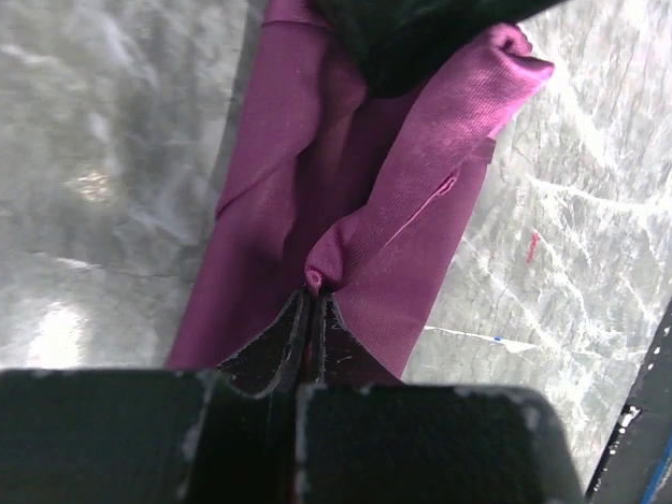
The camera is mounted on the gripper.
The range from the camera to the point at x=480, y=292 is 193 millimeters.
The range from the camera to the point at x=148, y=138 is 125 millimeters.
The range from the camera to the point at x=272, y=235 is 136 millimeters.
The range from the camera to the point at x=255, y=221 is 131 millimeters.
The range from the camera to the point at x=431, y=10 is 93 millimeters.
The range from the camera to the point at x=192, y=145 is 131 millimeters.
